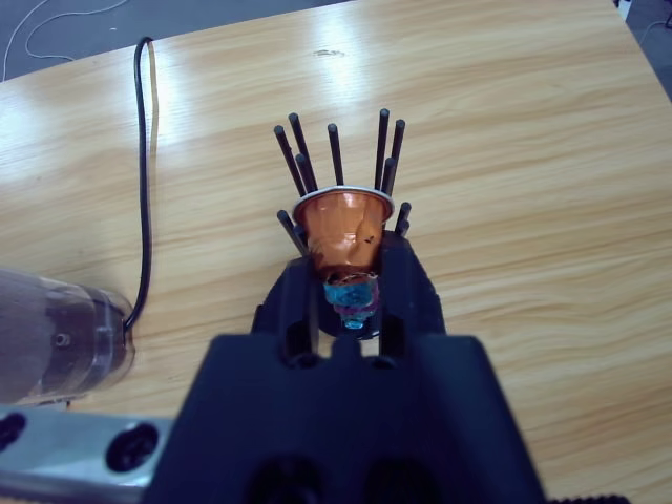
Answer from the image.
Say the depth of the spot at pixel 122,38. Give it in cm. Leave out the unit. 137.4
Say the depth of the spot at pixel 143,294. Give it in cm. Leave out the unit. 30.3
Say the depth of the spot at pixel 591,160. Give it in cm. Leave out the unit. 32.3
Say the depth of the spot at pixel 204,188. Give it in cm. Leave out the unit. 33.3
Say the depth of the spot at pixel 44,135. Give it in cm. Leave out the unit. 35.9
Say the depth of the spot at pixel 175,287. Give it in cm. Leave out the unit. 30.8
